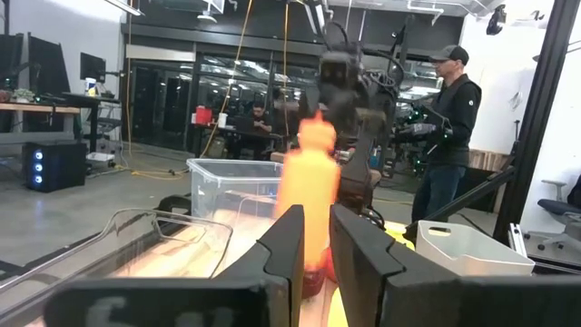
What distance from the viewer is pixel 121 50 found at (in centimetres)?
496.0

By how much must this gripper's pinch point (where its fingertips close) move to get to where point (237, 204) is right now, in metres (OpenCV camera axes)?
(-0.119, 0.057, 0.474)

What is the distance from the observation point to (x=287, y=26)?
14.864 ft

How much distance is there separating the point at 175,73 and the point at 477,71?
4528mm

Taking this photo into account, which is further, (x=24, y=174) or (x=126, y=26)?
(x=126, y=26)

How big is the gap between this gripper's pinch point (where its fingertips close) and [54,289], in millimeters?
430

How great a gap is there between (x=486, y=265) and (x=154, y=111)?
5.395 meters

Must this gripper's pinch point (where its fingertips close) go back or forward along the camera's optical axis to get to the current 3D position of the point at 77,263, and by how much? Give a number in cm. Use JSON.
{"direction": "forward", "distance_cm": 30.4}

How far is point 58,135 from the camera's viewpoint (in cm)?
355.5

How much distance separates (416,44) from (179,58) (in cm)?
371.1

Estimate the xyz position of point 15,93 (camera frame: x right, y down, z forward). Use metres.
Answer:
(-2.846, -0.753, 2.999)

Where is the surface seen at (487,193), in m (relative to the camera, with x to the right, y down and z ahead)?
(0.505, 0.072, 0.757)

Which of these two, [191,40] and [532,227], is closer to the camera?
[532,227]

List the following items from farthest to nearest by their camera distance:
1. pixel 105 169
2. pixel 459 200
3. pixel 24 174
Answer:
pixel 105 169, pixel 24 174, pixel 459 200

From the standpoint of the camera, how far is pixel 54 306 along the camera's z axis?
0.035 meters

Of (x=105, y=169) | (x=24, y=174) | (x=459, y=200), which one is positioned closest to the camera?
(x=459, y=200)

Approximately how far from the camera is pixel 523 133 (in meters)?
0.700

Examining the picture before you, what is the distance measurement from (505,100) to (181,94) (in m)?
4.774

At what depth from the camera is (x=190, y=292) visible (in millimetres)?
35

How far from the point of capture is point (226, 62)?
4753mm

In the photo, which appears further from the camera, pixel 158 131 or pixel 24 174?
pixel 158 131

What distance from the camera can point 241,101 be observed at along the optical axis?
15.727ft

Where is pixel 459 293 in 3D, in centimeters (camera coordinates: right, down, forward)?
(2.2, 1.7, 3.8)

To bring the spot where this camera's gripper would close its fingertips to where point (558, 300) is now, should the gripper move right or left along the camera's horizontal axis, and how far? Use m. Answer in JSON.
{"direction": "right", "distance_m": 0.023}

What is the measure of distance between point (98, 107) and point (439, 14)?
4.850 metres

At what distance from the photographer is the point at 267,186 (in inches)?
24.21

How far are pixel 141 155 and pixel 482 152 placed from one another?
17.200ft
